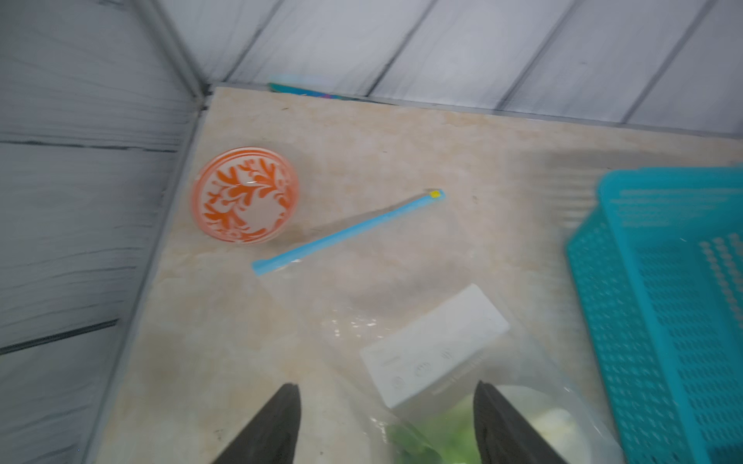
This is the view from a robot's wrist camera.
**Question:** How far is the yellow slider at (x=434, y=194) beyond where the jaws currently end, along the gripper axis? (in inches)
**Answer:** 11.6in

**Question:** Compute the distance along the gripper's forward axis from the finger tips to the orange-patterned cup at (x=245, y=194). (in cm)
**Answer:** 25.8cm

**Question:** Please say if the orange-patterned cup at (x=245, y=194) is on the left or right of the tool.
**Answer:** Left

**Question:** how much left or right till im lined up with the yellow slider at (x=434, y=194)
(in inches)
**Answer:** Right by 3.0in

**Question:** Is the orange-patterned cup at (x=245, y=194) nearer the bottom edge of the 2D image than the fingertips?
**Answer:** No

